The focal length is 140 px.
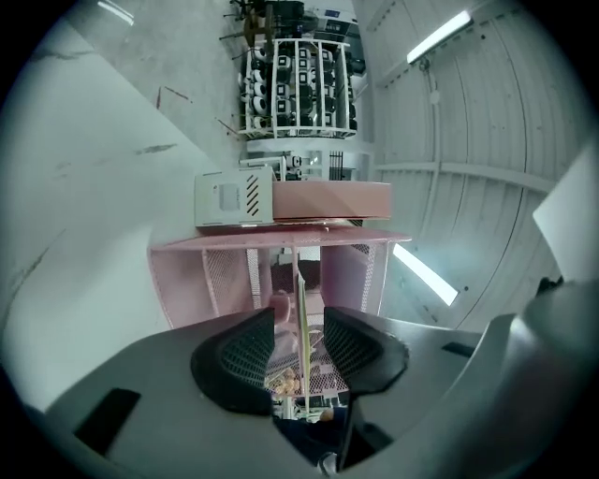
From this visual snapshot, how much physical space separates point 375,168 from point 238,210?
3.318 meters

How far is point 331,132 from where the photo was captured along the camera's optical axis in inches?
87.23

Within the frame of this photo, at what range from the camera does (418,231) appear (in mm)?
1870

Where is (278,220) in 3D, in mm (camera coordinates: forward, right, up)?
(209, -33, 27)

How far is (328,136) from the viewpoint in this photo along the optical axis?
7.882 ft

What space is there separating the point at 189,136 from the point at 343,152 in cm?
269.4

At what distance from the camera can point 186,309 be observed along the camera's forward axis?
15.1 cm

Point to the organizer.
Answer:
[225,270]

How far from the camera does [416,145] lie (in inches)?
64.21

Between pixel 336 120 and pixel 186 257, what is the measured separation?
10.288 feet

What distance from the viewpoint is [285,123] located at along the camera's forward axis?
6.729 ft

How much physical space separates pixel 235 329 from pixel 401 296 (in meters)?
2.730

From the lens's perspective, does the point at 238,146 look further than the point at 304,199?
Yes

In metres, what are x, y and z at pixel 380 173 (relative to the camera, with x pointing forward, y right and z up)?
(2.700, 1.749, 1.425)

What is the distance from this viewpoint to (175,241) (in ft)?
0.477

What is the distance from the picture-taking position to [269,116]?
1.971 m

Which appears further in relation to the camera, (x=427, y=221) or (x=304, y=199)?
(x=427, y=221)

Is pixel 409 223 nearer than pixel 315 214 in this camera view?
No
